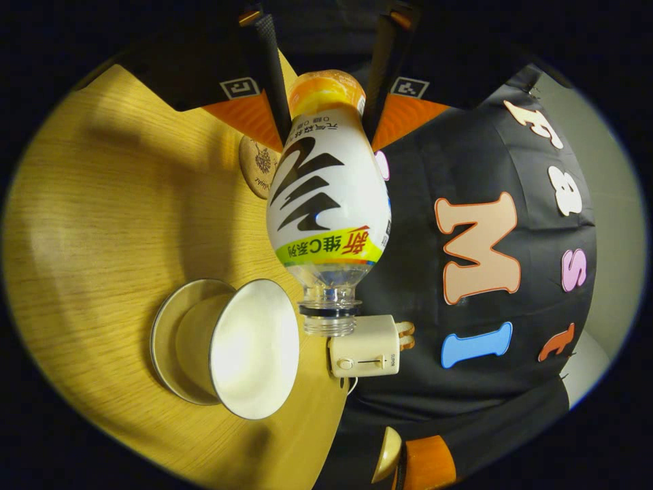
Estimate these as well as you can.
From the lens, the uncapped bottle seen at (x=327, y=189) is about 8 centimetres away.
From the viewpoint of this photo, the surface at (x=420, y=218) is 68 centimetres away.
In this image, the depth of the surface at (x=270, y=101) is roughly 7 centimetres.
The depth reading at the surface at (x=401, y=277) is 70 centimetres.
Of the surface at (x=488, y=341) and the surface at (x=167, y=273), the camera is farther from the surface at (x=488, y=341).
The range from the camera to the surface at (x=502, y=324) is 61 centimetres.
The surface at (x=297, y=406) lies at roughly 26 centimetres from the camera.
